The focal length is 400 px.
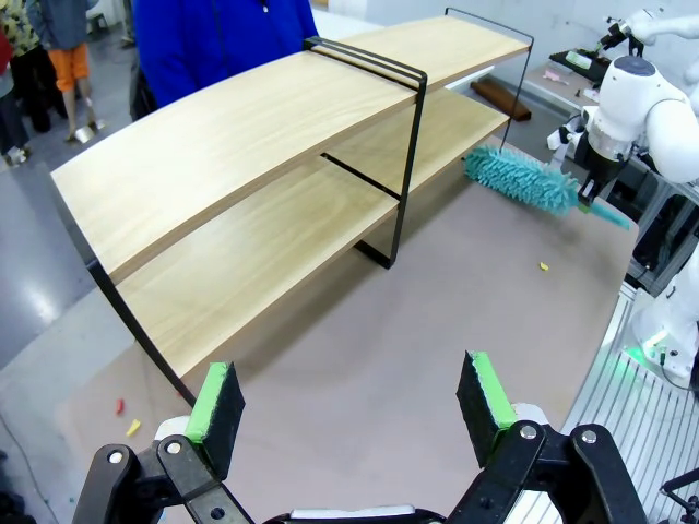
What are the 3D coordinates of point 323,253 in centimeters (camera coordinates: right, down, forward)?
(-3.3, -1.8, 51.7)

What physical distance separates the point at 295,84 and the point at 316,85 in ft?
0.084

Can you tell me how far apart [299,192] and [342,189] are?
0.065 m

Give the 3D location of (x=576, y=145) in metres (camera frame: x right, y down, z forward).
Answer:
(0.420, -0.226, 0.630)

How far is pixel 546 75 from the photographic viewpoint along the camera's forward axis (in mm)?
1620

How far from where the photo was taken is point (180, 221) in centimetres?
29.5

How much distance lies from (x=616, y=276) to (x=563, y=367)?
0.296 metres

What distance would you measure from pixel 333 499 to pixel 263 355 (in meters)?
0.241

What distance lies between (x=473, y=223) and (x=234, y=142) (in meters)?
0.573

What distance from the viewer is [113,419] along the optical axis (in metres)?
0.499

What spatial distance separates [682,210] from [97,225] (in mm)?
2543

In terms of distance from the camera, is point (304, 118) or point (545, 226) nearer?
point (304, 118)

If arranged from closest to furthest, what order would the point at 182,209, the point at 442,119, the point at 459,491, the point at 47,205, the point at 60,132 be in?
1. the point at 182,209
2. the point at 459,491
3. the point at 442,119
4. the point at 47,205
5. the point at 60,132

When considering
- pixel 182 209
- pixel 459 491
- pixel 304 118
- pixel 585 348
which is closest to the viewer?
pixel 182 209

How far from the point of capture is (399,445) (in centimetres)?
51.3

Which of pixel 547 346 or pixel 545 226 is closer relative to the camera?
pixel 547 346

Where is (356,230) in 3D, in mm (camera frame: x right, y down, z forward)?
(10, -51, 544)

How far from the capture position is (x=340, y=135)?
15.32 inches

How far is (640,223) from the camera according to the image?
1549 mm

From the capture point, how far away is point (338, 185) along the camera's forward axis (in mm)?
609

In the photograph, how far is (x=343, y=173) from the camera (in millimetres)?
631

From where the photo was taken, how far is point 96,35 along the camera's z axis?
11.479 ft
